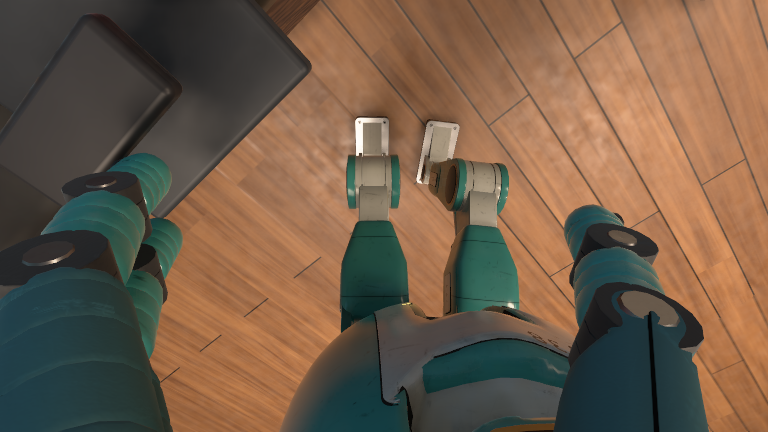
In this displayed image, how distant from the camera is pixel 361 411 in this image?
260mm

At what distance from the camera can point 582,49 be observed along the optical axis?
1009 millimetres

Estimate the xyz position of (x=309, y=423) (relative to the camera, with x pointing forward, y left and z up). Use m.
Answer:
(0.286, 0.057, -0.159)

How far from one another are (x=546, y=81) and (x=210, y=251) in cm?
119.2

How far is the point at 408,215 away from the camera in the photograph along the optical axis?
1242 millimetres

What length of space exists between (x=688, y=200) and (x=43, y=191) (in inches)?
62.70

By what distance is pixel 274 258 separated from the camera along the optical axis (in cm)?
130.9

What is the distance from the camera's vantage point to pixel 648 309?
7.8 cm

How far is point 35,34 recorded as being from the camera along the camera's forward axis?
0.435ft

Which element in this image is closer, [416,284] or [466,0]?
[466,0]

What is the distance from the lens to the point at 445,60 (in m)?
1.01

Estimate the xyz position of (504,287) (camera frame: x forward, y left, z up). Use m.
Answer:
(0.607, -0.196, -0.116)

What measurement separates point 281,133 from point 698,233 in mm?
1455

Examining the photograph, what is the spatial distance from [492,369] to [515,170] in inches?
38.76

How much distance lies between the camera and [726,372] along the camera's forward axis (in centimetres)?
168.1

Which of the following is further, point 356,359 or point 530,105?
point 530,105

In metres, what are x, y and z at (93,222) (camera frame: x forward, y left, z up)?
(0.078, 0.060, -0.001)

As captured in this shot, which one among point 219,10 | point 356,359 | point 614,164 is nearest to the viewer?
point 219,10

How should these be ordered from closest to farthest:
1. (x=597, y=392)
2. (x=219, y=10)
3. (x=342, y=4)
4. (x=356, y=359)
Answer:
(x=597, y=392) → (x=219, y=10) → (x=356, y=359) → (x=342, y=4)

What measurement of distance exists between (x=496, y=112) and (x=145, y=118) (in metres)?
1.09

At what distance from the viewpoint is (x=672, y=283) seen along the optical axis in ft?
4.65

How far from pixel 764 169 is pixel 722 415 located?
4.515ft

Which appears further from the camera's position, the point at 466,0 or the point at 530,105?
the point at 530,105
